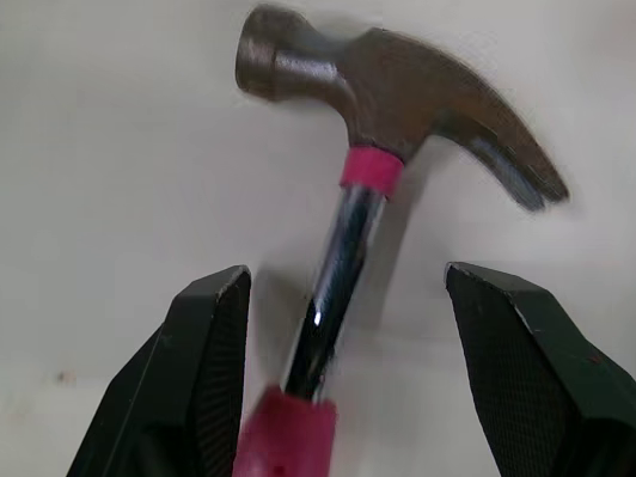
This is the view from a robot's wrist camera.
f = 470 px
Camera-to-pixel (x=484, y=71) range, in metres? I'd estimate 0.099 m.
How far is pixel (x=462, y=104) from me, looking through this camera, in metres? 0.096 m from the camera.
What is the depth value of pixel (x=352, y=132), in metres? 0.095 m from the camera.
Compute the depth of pixel (x=133, y=378) in camera coordinates. [metres] It's roughly 0.064 m from the lens.
